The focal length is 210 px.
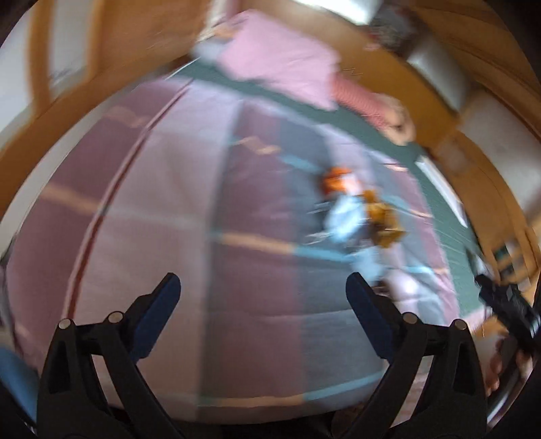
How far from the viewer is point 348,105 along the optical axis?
86.4 centimetres

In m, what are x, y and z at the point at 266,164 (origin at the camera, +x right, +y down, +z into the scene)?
(0.008, -0.093, 0.358)

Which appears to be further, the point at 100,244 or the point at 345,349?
the point at 345,349

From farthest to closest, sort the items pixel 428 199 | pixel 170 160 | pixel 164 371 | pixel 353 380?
pixel 428 199
pixel 170 160
pixel 353 380
pixel 164 371

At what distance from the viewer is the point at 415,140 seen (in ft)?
4.282

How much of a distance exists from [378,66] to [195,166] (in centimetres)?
138.4

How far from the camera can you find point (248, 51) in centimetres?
54.9

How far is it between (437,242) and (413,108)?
124.4 cm

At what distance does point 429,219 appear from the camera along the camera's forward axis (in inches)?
20.51

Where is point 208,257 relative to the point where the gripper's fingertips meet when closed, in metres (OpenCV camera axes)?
(-0.061, 0.010, 0.096)

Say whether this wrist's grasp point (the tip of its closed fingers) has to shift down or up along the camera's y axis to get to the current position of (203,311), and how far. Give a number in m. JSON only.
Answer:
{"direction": "down", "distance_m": 0.061}

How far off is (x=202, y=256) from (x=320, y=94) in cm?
72.6

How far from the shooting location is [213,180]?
0.959 feet

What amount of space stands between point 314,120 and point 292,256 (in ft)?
1.564

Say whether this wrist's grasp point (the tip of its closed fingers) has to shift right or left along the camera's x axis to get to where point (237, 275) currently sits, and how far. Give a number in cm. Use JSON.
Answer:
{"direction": "left", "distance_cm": 2.8}

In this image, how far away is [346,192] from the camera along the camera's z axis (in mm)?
302

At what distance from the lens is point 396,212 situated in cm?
44.9

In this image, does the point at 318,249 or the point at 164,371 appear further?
the point at 318,249

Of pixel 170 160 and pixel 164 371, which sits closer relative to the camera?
pixel 164 371

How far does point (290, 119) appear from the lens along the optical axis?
1.682 feet

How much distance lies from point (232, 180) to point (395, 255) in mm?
342

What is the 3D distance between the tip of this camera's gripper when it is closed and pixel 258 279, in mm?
110

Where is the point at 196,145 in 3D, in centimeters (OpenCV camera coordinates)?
(-11.1, -12.2, 32.4)

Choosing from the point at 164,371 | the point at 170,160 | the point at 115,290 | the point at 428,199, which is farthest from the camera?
the point at 428,199

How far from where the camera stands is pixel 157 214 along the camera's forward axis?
0.757ft

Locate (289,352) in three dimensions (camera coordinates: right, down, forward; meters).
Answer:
(0.030, 0.150, 0.194)

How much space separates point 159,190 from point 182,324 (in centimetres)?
16.9
